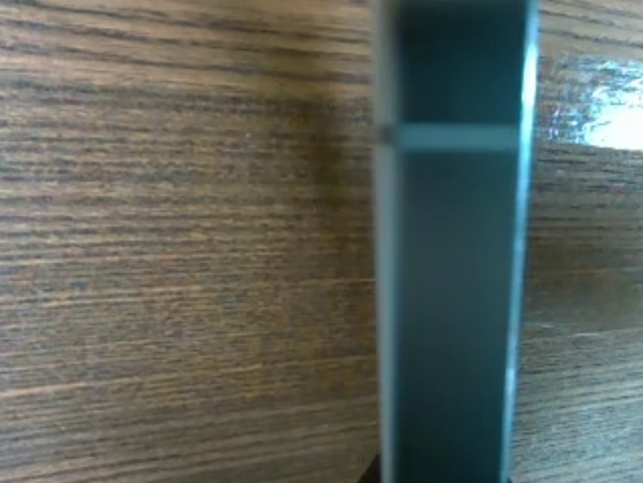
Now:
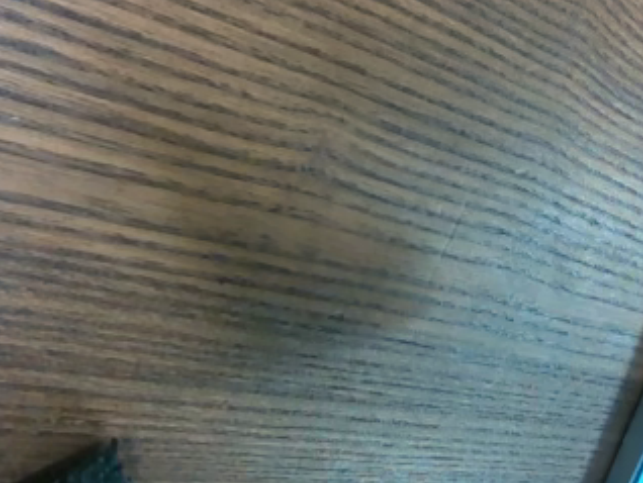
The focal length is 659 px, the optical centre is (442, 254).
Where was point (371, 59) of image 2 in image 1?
out of view
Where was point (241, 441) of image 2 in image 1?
out of view
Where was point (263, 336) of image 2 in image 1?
out of view
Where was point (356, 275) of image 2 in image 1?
out of view
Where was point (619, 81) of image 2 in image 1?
out of view
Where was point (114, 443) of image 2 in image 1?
moved
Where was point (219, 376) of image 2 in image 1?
out of view
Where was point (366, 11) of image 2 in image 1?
out of view
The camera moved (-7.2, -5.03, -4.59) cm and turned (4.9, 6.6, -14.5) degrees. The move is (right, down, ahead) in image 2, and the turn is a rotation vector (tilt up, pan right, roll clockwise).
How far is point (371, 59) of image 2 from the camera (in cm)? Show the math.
Same point in image 1: out of view, so can't triangulate
Depth: about 9.8 cm
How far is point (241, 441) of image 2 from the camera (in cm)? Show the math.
Same point in image 1: out of view, so can't triangulate
Depth: about 10.6 cm
